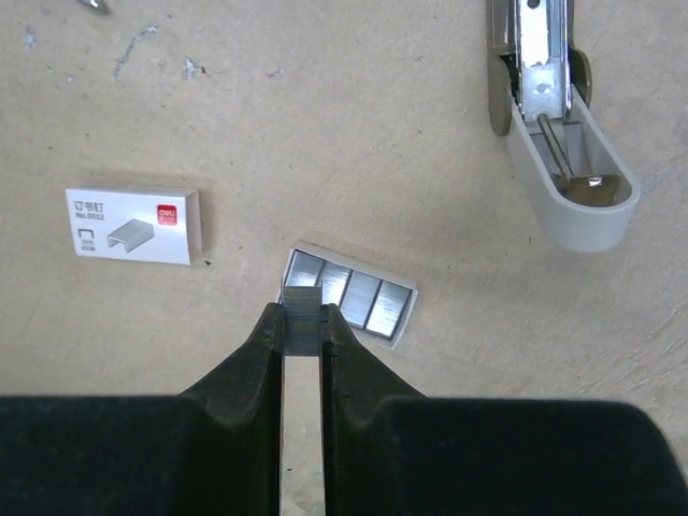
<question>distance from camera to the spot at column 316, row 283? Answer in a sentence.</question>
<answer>The spot at column 316, row 283 sits about 19.8cm away.</answer>
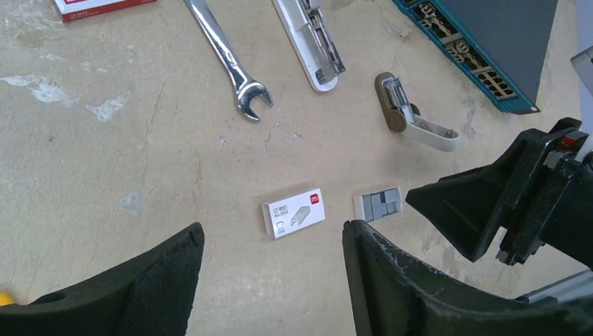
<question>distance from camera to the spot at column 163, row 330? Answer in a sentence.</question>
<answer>The spot at column 163, row 330 sits about 10.1cm away.</answer>
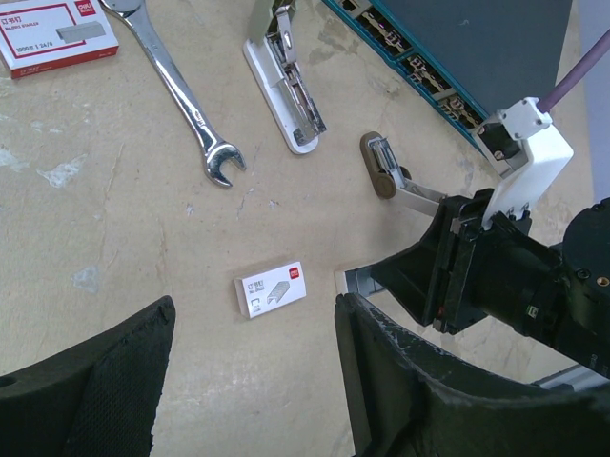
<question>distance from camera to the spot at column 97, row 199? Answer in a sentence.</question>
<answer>The spot at column 97, row 199 sits about 26.5cm away.</answer>
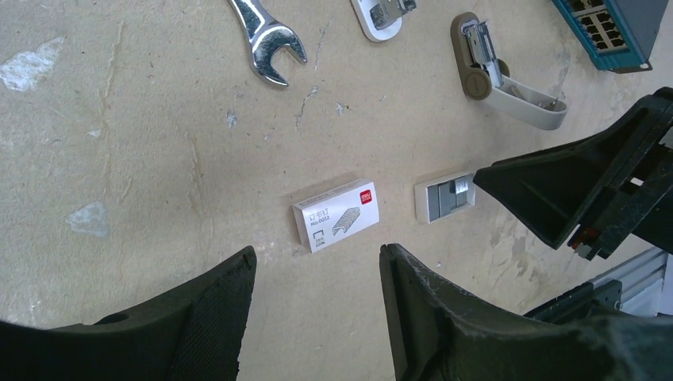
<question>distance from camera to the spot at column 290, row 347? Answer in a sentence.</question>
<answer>The spot at column 290, row 347 sits about 23.4cm away.</answer>
